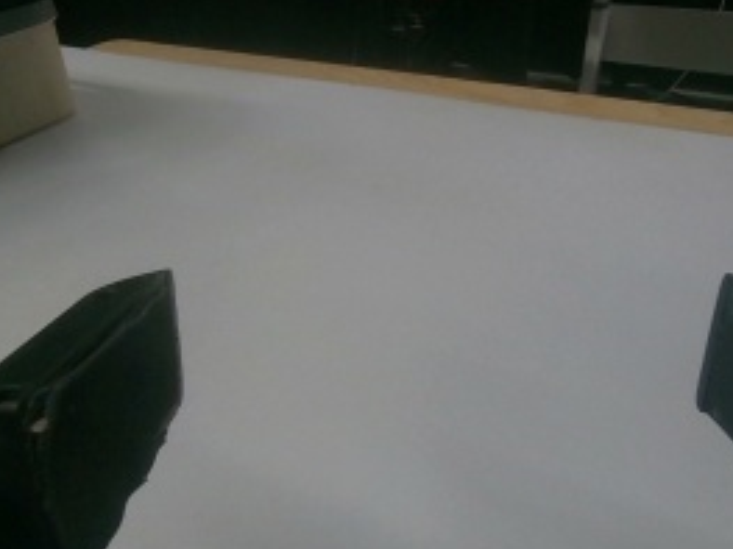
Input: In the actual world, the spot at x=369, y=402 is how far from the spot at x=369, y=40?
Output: I'd say 163.4 centimetres.
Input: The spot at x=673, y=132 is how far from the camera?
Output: Approximately 40.4 centimetres.
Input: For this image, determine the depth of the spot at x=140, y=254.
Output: Looks like 32.3 centimetres.
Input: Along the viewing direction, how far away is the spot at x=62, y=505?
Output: Maybe 6.3 centimetres.
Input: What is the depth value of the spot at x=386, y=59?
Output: That's 179.5 centimetres.
